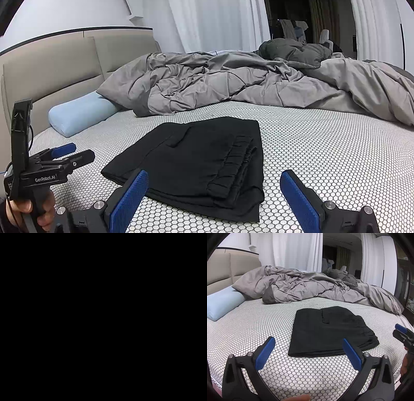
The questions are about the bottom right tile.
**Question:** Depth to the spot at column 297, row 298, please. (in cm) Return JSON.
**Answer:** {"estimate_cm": 69.3}

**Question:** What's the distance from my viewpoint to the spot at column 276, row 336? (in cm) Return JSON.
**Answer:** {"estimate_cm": 31.2}

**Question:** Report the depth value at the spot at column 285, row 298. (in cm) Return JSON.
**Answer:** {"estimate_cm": 64.3}

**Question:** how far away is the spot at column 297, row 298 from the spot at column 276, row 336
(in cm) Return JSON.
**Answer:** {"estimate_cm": 45.2}

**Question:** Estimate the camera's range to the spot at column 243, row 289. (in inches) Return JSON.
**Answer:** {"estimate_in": 21.4}

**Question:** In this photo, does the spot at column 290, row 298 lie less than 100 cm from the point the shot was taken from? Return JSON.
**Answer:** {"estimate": true}

